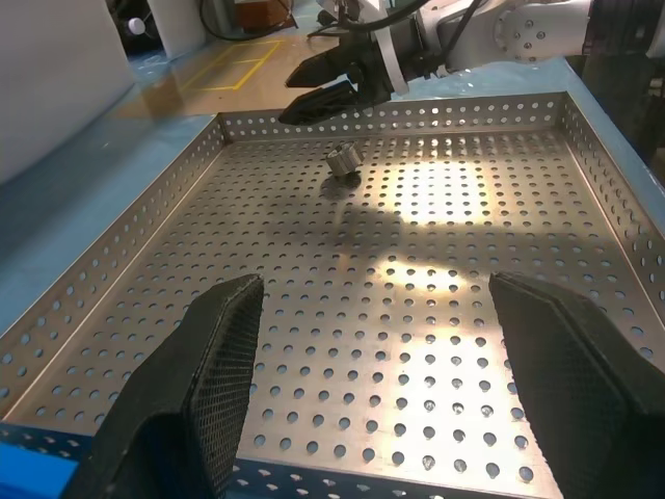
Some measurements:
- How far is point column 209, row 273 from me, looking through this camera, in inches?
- 12.9 inches.
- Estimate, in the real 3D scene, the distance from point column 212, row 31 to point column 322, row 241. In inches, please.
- 32.5 inches.
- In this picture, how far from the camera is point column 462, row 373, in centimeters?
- 22.7 centimeters.
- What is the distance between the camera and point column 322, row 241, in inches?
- 13.3 inches.
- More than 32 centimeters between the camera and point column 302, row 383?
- No.
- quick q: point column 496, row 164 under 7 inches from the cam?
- No.
